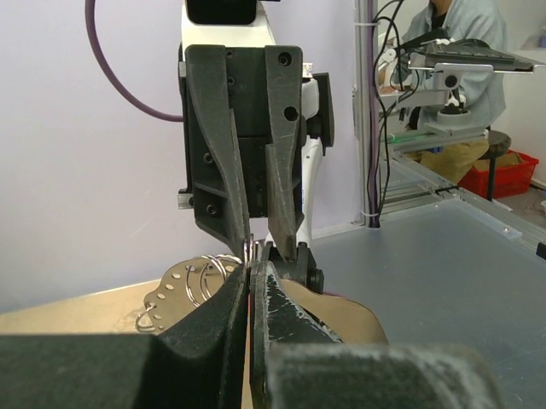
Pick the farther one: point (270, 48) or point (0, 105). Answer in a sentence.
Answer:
Point (0, 105) is deeper.
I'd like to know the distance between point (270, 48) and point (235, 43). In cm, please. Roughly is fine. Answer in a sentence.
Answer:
That's roughly 3 cm.
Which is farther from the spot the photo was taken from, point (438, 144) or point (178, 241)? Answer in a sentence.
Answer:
Point (438, 144) is further.
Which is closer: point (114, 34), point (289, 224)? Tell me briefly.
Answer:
Going with point (289, 224).
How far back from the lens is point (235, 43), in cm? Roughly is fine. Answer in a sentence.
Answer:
Point (235, 43) sits about 22 cm away.
